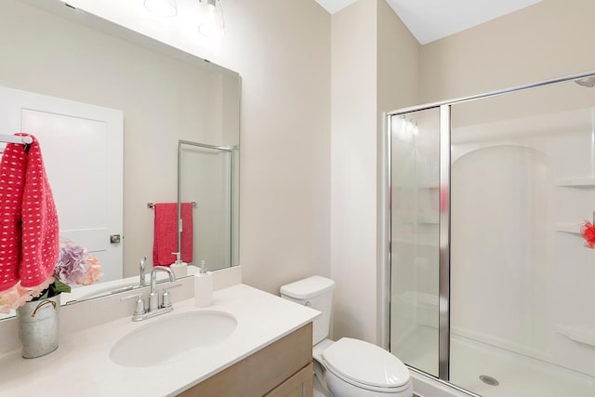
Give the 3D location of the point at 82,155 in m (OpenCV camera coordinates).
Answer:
(-0.75, -0.15, 0.96)

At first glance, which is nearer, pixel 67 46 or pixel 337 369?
pixel 67 46

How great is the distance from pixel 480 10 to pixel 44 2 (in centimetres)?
261

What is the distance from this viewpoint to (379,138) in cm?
187

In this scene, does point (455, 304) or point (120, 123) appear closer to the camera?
point (120, 123)

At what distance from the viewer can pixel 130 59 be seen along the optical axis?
3.57 ft

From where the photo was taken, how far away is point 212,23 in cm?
125

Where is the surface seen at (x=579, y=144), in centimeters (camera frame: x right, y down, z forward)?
(186, -36, 181)

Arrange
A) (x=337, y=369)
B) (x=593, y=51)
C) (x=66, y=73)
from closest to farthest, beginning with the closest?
(x=66, y=73), (x=337, y=369), (x=593, y=51)

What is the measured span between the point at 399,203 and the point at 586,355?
149 centimetres

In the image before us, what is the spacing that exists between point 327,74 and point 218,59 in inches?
37.6

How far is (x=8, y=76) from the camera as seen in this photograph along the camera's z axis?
830 mm

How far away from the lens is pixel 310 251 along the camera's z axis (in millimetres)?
1918

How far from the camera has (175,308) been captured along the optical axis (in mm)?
1147

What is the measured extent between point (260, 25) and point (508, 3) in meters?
1.86

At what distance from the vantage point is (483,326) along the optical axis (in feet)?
7.12

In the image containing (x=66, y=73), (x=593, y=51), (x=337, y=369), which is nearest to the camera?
(x=66, y=73)

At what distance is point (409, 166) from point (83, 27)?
1858 mm

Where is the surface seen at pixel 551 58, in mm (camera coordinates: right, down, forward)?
(1813, -1001, 1954)

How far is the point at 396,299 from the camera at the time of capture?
1.94 m

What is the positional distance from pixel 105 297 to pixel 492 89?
9.34 ft

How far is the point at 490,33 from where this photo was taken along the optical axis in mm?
2199
